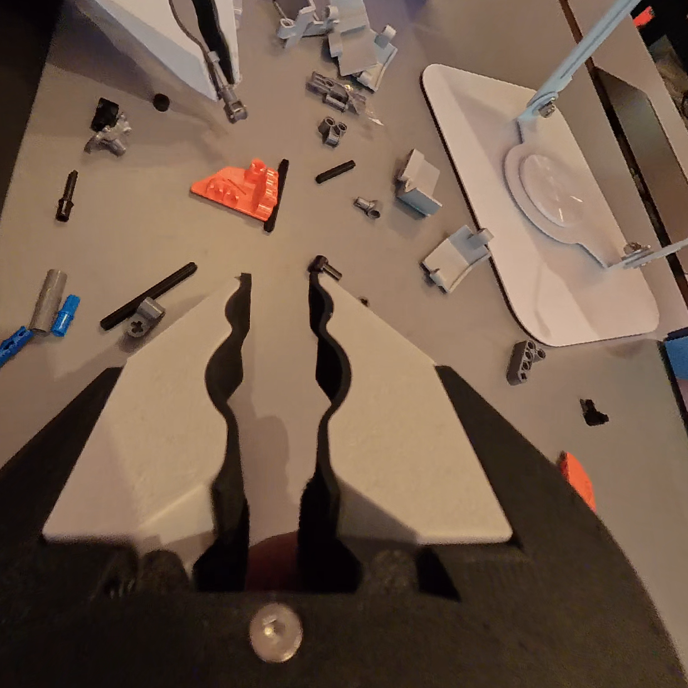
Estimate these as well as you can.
Prompt: How far is the point at column 300, row 323 from where the picture was taken? Measure in cm. Number only.
Response: 20.7

Prompt: Is the orange panel at column 240, row 190 nearer to the point the photo was taken from than the point at column 494, row 465? Yes or no?
Response: No.

Prompt: Guess how far the lens at column 556, row 204 is from the lens. Measure in cm. Number only.
Response: 34.4

